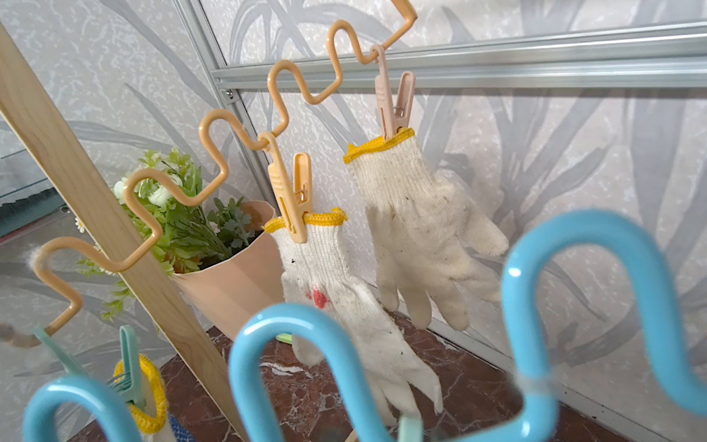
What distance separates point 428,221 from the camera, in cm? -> Looks like 31.6 centimeters.
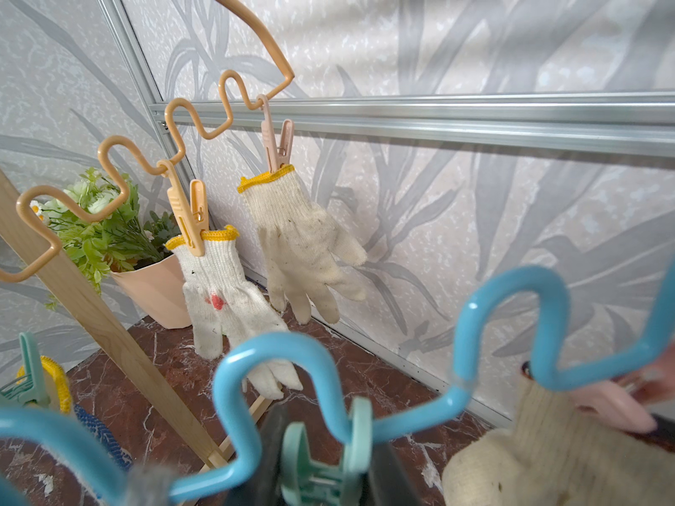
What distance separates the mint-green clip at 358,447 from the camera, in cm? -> Looks like 7.1 centimeters.
